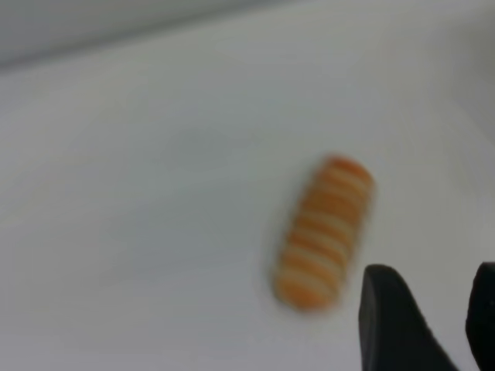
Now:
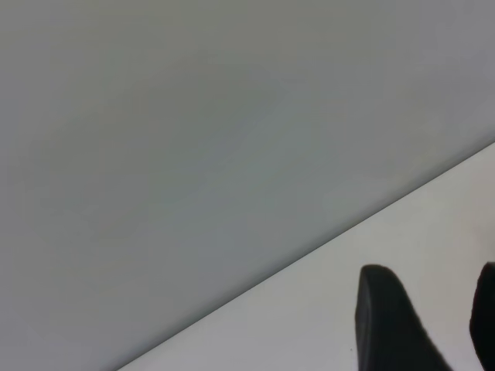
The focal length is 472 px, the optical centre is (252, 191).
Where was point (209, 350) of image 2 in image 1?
[185, 57]
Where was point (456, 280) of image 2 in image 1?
[416, 53]
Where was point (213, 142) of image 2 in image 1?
out of view
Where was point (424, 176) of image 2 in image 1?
out of view
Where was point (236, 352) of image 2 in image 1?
[209, 64]
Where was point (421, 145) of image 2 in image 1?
out of view
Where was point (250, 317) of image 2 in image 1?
[229, 41]
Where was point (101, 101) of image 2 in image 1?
out of view
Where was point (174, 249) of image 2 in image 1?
out of view
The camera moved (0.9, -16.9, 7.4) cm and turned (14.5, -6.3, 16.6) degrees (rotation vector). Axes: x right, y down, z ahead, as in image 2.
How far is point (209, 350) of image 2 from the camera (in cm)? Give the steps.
Same point in image 1: (185, 57)
Lens distortion: small
Without the rotation = (185, 57) rotated by (-14.5, 6.3, -16.6) degrees = (221, 195)
Shift in y = 195 − 350 = -155 px
Pixels from centre = 195 − 191 = 4 px
Depth = (focal length × move down − pixels from centre × move ahead) ÷ shift = (472 × (-16.9) − 4 × 7.4) ÷ (-155) = (-7976.8 − 29.6) ÷ (-155) = -8006.4 ÷ (-155) = 51.7 cm
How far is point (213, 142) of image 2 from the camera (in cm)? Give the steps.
Same point in image 1: out of view, so can't triangulate
Depth ≈ 42.9 cm
